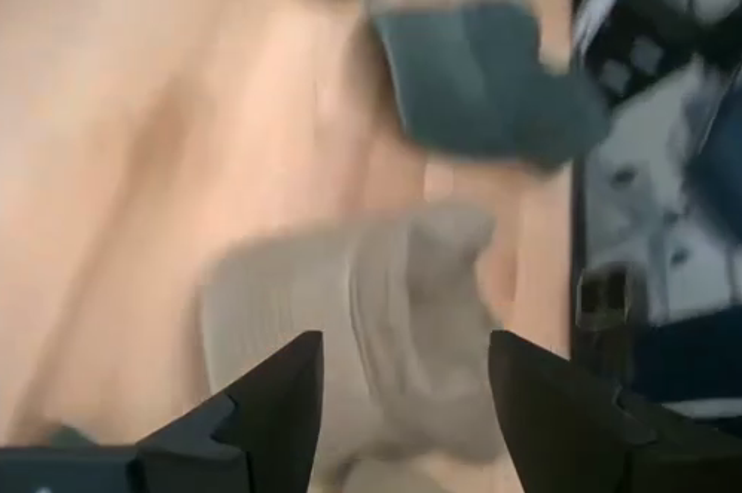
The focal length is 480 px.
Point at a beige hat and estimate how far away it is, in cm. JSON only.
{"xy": [366, 281], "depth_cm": 25.2}
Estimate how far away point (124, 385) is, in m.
0.24
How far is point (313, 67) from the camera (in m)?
0.35
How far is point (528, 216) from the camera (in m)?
0.40
